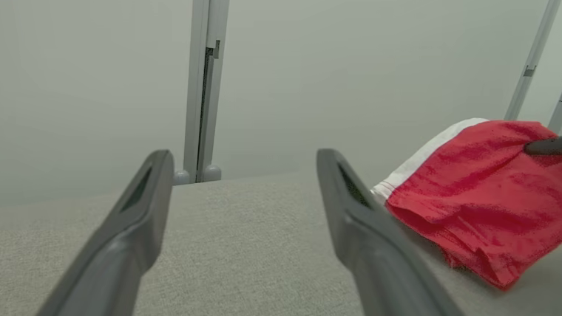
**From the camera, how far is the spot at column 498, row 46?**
About 100.2cm

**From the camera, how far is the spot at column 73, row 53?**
About 51.7cm

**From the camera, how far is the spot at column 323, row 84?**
About 80.4cm

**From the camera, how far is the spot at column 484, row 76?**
About 103.3cm

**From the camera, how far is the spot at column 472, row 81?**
About 102.0cm

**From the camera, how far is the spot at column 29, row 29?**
About 47.2cm

